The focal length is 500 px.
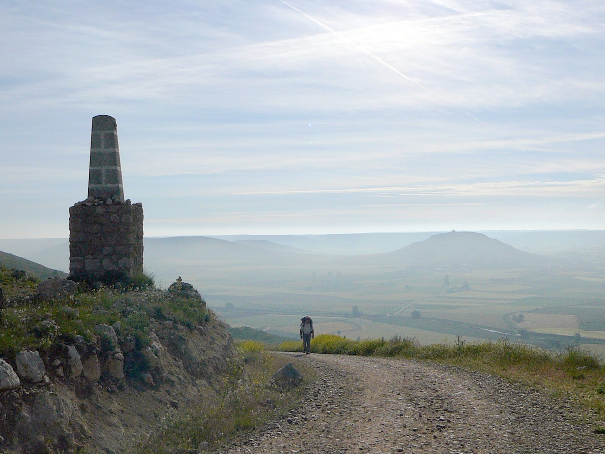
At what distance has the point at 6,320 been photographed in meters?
9.17

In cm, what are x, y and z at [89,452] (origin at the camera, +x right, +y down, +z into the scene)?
(-346, 367, 783)

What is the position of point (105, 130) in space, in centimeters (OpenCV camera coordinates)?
(-604, -295, 1501)

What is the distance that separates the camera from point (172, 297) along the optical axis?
14.3 metres

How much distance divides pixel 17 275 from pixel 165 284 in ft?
17.9

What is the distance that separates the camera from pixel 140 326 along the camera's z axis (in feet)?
36.9

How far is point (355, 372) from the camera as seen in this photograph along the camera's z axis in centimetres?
1480

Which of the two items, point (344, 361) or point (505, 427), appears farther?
point (344, 361)

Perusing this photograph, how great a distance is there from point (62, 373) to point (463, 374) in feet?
35.3

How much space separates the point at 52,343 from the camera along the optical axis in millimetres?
8948

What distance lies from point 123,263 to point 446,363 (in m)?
10.7

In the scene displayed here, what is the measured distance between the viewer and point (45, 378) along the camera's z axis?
8.27 m

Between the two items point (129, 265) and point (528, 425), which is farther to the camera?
point (129, 265)

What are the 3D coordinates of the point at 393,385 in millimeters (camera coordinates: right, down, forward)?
(2362, 4148, 13075)

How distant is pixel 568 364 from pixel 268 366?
29.0 ft

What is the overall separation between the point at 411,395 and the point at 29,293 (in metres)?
10.1

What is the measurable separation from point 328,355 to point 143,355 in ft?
33.7

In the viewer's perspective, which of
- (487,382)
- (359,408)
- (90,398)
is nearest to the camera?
(90,398)

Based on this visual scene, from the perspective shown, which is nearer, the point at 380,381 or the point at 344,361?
the point at 380,381

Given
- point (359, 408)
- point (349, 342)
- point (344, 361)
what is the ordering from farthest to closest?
point (349, 342), point (344, 361), point (359, 408)

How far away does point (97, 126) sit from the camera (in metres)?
15.0

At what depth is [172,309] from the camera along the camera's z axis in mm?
13323

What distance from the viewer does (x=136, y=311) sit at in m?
11.9
